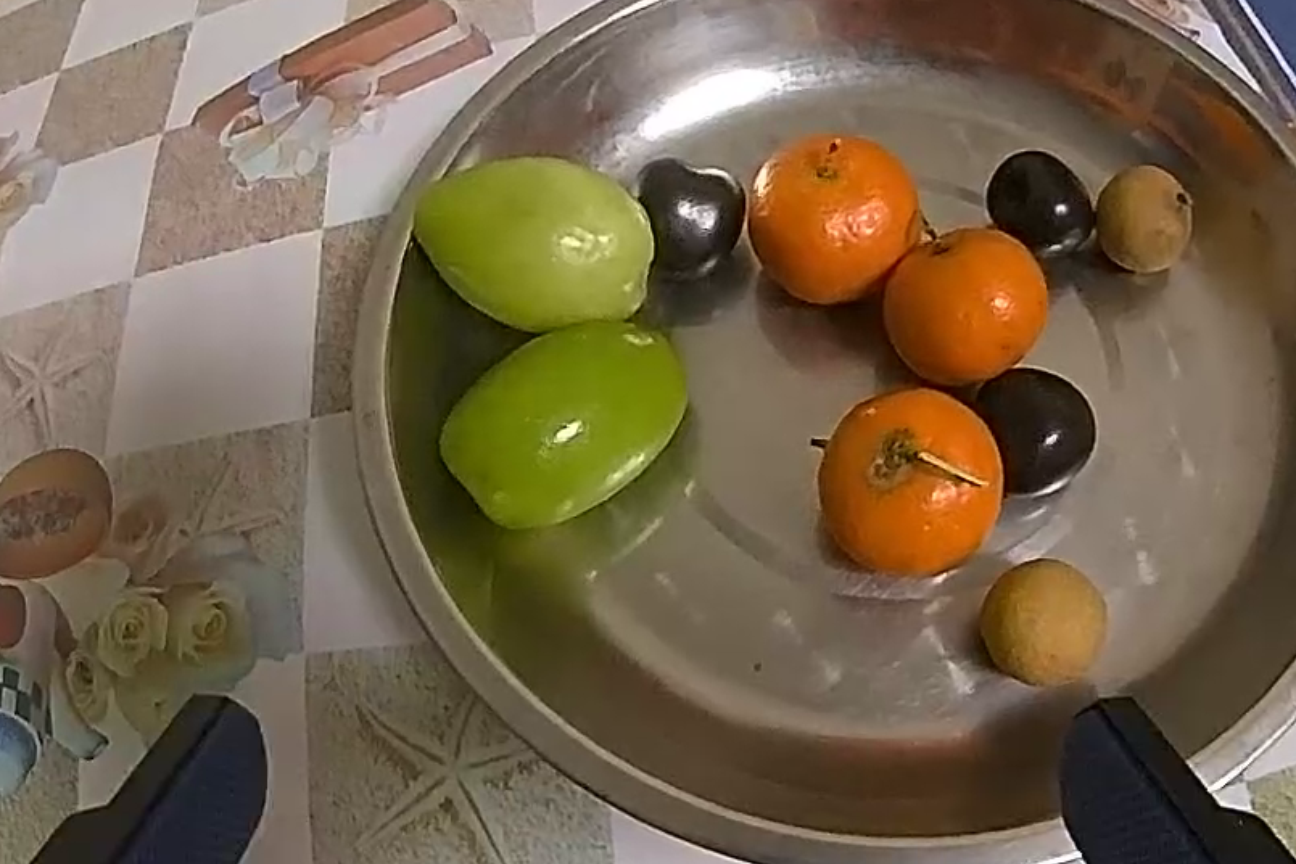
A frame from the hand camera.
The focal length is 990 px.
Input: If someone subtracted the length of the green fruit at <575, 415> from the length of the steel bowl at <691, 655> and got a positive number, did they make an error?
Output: no
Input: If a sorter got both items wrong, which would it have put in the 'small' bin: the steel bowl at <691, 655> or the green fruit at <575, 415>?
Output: the steel bowl
